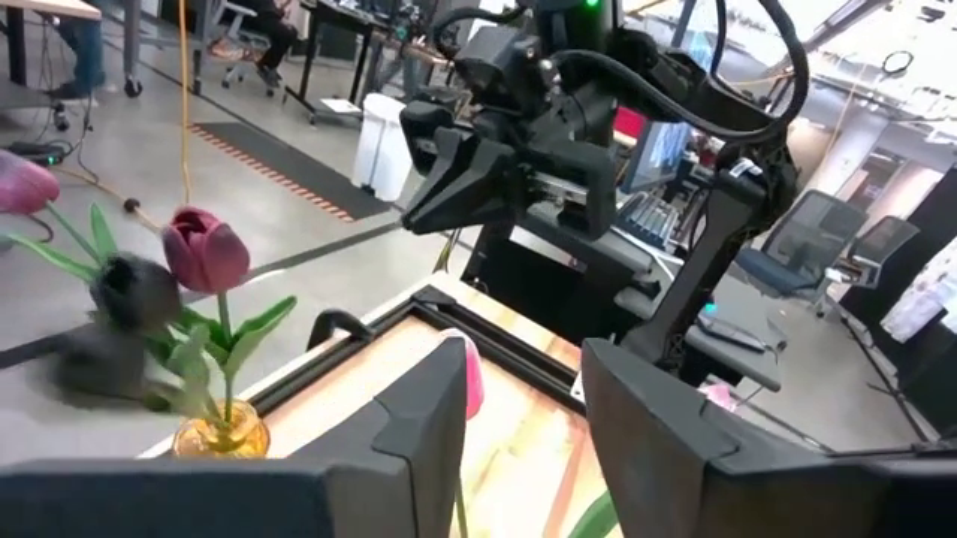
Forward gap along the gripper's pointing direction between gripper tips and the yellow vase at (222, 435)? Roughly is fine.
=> 9 in
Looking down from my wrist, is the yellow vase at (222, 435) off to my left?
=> Yes
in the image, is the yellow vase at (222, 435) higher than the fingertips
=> No
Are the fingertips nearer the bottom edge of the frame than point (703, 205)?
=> Yes
